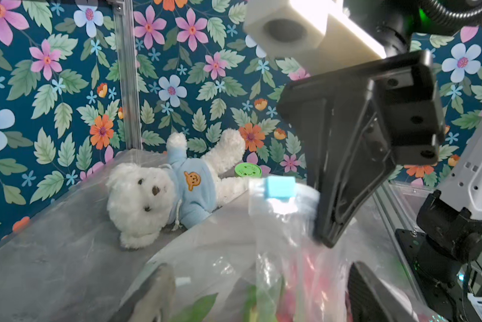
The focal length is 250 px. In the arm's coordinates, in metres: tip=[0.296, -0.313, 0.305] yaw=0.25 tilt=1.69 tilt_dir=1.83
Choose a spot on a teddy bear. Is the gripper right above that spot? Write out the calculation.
Teddy bear: pixel (176, 192)
Where the gripper would land: below the picture
Offset right in the picture ≈ -0.152 m
Offset up in the picture ≈ 0.335 m
Picture right, in the arm's axes = (cos(yaw), sin(yaw)) = (cos(0.25), sin(0.25)) = (0.969, 0.247)
Picture up, in the arm's axes = (-sin(yaw), cos(yaw)) = (-0.247, 0.969)
Move = offset right · picture right + offset up · picture up = -0.152 · (0.969, 0.247) + 0.335 · (-0.247, 0.969) = (-0.230, 0.287) m
New position = tip + move = (0.296, -0.313) + (-0.230, 0.287) = (0.066, -0.026) m
Distance to move = √((-0.230)² + 0.287²) = 0.368 m
Lined up (within 0.02 m)? 0.368 ≥ 0.02, so no
